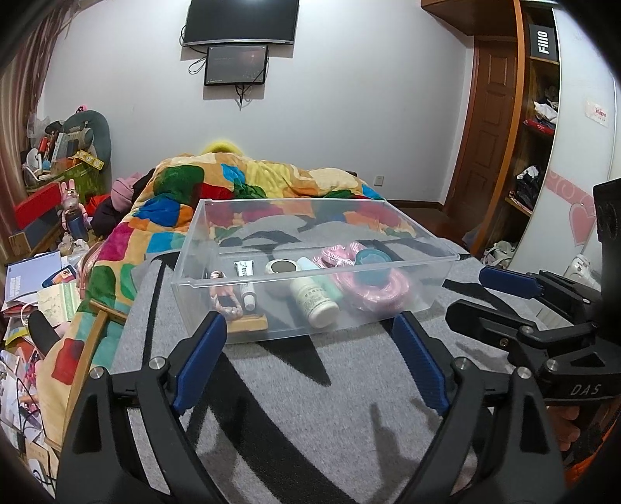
estimated depth of the spot at pixel [247, 396]: 14.6 cm
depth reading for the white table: not in view
the spot at pixel [474, 179] depth beyond the spot at pixel [131, 214]: 124.4 cm
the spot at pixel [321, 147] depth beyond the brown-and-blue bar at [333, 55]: no brown-and-blue bar visible
camera depth of the small tan block: 17.4 cm
